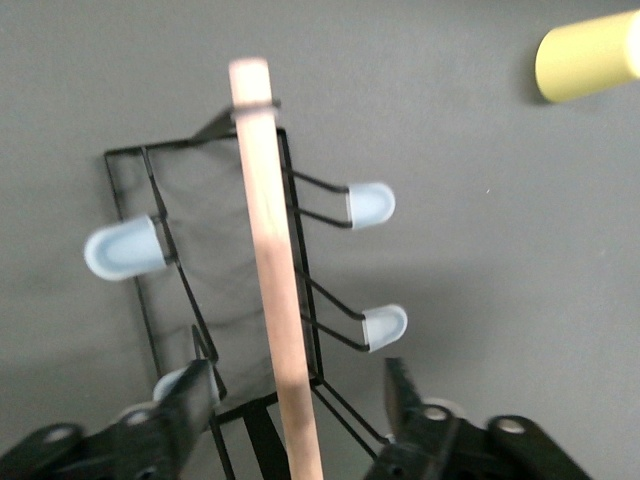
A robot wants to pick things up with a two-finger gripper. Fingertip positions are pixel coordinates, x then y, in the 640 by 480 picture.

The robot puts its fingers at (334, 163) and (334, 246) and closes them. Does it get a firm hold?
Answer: Yes

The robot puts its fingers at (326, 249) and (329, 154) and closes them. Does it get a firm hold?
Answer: Yes

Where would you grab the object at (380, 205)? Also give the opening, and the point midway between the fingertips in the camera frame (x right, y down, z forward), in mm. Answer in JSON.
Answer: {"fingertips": [[334, 237], [344, 172]], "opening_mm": 57, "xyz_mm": [14, -34, 336]}

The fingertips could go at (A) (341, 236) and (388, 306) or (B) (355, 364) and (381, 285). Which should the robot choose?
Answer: B

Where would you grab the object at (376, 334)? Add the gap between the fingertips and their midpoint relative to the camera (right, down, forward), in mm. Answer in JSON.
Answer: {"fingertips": [[348, 355], [363, 296]], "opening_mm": 57, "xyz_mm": [31, 77, 364]}

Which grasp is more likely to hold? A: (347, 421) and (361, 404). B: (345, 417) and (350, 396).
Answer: A

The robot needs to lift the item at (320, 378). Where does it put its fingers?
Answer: [[339, 415], [355, 399]]

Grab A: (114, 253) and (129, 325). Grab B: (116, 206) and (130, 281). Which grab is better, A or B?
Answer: B

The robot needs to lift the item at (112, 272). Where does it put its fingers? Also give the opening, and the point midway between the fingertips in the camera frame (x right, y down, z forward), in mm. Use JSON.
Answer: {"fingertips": [[127, 202], [137, 282]], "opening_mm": 53, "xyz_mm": [-124, -1, 250]}

